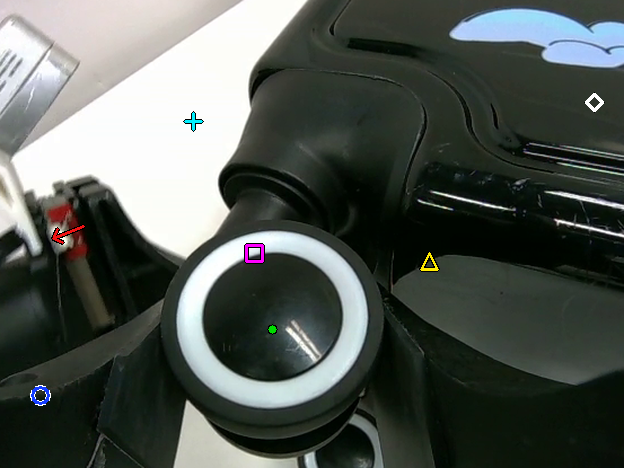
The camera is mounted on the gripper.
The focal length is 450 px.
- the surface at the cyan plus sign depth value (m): 0.527
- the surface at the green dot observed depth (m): 0.102
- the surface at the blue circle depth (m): 0.060
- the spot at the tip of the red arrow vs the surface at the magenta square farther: spot at the tip of the red arrow
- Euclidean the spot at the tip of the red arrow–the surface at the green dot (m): 0.092
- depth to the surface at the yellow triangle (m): 0.133
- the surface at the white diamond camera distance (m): 0.125
